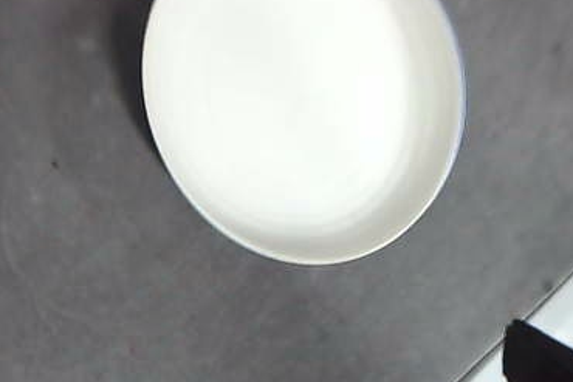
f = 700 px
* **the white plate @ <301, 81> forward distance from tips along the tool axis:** 31.4 cm
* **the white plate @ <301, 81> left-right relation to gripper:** right
